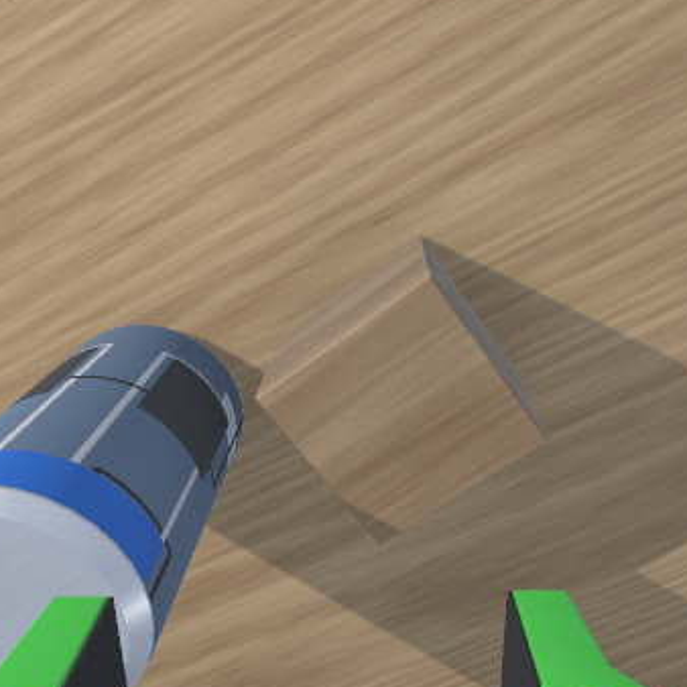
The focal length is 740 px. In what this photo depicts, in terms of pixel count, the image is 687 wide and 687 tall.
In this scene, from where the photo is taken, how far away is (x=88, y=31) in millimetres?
237

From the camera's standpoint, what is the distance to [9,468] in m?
0.160

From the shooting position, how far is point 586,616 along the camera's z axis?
0.295 metres

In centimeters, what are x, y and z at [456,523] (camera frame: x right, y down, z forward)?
(4.4, 7.1, 28.4)

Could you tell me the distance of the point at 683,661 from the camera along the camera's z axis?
0.299 metres

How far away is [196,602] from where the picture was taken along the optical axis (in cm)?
30.1

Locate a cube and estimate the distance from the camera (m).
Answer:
(399, 395), 0.204 m

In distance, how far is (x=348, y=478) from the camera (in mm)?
213

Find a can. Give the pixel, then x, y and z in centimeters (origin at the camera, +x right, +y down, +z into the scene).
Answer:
[53,513], at (-5.9, 3.5, 15.2)

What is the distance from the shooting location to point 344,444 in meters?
0.210

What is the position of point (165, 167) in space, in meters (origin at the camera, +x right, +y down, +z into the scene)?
(-0.057, -0.056, 0.248)

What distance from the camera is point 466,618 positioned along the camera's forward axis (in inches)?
11.72

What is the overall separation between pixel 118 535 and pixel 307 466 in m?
0.126
